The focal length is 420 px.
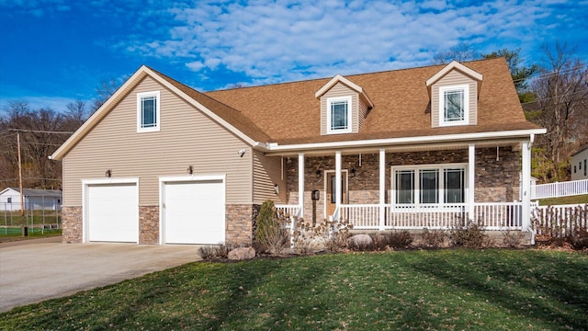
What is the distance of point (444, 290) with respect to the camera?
6738mm

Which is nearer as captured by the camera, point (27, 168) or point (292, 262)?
point (292, 262)

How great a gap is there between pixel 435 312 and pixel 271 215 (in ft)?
26.2

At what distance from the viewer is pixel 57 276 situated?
9.76m

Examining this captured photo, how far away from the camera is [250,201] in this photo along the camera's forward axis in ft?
45.0

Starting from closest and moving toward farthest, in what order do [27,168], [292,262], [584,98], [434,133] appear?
[292,262]
[434,133]
[584,98]
[27,168]

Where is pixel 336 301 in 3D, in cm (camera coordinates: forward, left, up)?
(645, -65, -207)

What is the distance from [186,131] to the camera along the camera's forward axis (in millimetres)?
14797

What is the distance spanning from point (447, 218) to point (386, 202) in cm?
215

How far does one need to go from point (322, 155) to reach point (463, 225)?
5.89 meters

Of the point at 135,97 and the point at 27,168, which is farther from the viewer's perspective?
the point at 27,168

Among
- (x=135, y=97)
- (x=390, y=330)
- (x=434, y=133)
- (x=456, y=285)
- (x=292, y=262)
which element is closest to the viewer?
(x=390, y=330)

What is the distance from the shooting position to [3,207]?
50.0 metres

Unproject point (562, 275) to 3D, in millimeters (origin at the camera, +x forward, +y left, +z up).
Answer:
(7539, -4793, -1958)

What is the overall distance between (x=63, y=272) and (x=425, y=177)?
11256 millimetres

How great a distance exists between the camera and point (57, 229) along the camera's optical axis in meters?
25.4

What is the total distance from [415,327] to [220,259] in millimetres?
6501

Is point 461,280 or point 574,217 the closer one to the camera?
point 461,280

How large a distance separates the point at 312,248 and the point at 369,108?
691 cm

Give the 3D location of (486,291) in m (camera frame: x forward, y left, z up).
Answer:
(6.67, -3.04, -1.98)

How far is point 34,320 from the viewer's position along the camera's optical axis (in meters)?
6.35

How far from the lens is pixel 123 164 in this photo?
51.0 ft

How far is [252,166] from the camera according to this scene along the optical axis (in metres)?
13.9
